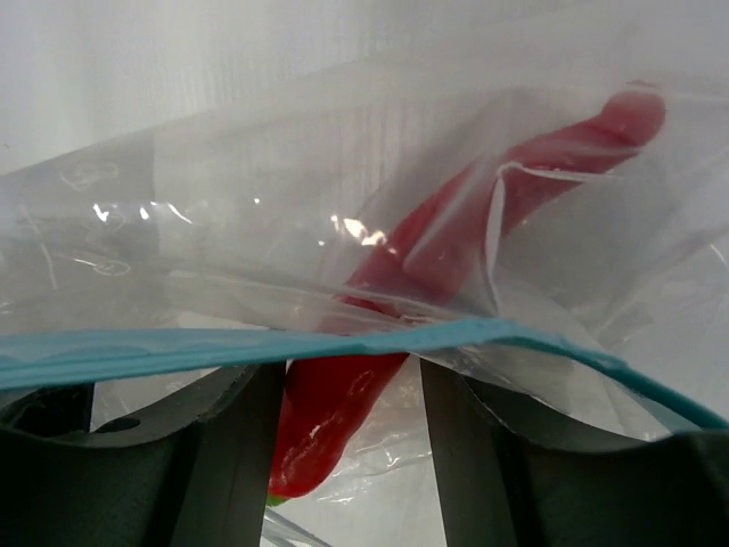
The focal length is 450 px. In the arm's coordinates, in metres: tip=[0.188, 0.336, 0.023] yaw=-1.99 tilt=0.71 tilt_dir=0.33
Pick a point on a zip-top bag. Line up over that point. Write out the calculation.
Zip-top bag: at (229, 194)
Going straight down, the gripper lands at: (353, 337)
Error right in the image ≈ -0.056 m
Error up in the image ≈ 0.041 m
Image right, in the arm's axes = (cos(yaw), sin(yaw)) = (cos(-1.99), sin(-1.99)) = (-0.407, -0.913)
Image up, in the arm's axes = (-sin(yaw), cos(yaw)) = (0.913, -0.407)
Move = error right × image right + error up × image up = -0.056 × (-0.407, -0.913) + 0.041 × (0.913, -0.407) = (0.060, 0.034) m
Target = tip + move = (0.188, 0.336) + (0.060, 0.034) = (0.248, 0.370) m
Distance to move = √(0.060² + 0.034²) = 0.069 m
Lined up before the move (within 0.02 m)? 0.069 ≥ 0.02, so no
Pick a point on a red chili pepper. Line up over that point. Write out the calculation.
Red chili pepper: at (456, 228)
Going straight down, the gripper lands at: (353, 337)
Error right in the image ≈ 0.032 m
Error up in the image ≈ 0.042 m
Image right, in the arm's axes = (cos(yaw), sin(yaw)) = (cos(-1.99), sin(-1.99)) = (-0.407, -0.913)
Image up, in the arm's axes = (-sin(yaw), cos(yaw)) = (0.913, -0.407)
Move = error right × image right + error up × image up = 0.032 × (-0.407, -0.913) + 0.042 × (0.913, -0.407) = (0.025, -0.046) m
Target = tip + move = (0.188, 0.336) + (0.025, -0.046) = (0.213, 0.290) m
Distance to move = √(0.025² + (-0.046)²) = 0.052 m
Lined up before the move (within 0.02 m)? 0.052 ≥ 0.02, so no
